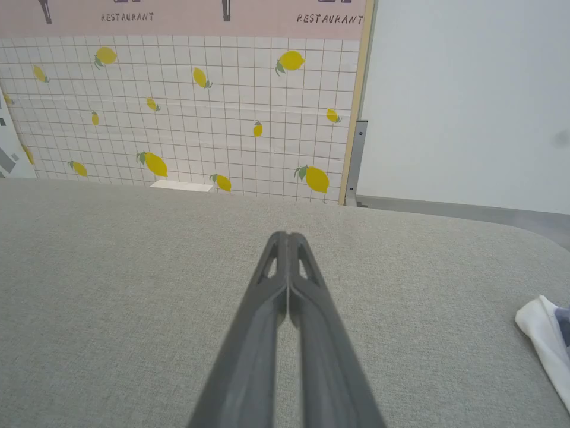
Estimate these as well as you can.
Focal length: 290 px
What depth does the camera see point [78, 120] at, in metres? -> I'd estimate 1.018 m.
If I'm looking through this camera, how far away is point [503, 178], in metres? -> Depth: 1.083 m.
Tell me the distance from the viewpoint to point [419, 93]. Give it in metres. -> About 0.985 m from the camera.
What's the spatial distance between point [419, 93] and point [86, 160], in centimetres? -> Approximately 123.3 cm.
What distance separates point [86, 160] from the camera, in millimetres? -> It's 1096 mm away.
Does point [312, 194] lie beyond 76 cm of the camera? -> Yes
